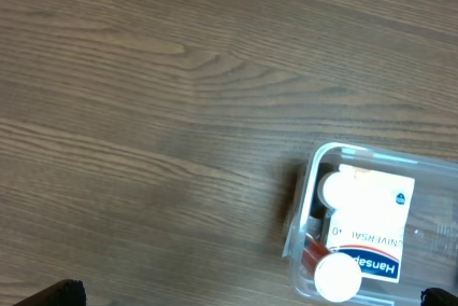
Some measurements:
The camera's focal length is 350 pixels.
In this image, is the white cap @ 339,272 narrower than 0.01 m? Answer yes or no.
No.
